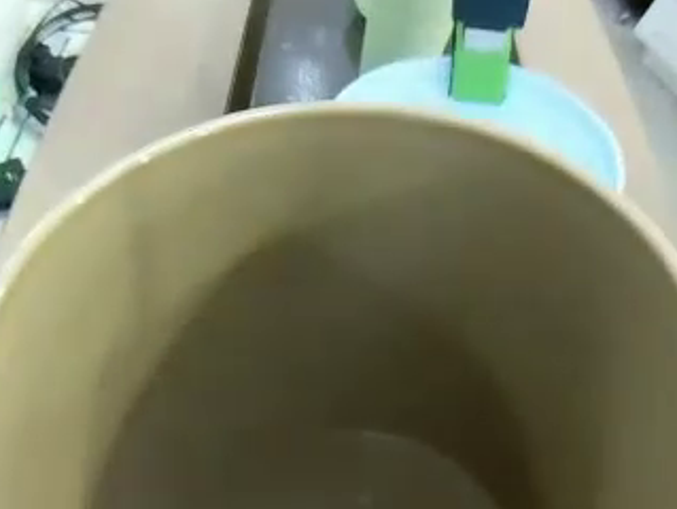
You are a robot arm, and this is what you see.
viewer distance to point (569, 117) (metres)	0.29
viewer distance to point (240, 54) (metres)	0.70
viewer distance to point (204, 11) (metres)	0.79
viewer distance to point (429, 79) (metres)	0.32
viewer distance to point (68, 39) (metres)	0.93
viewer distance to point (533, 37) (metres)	0.87
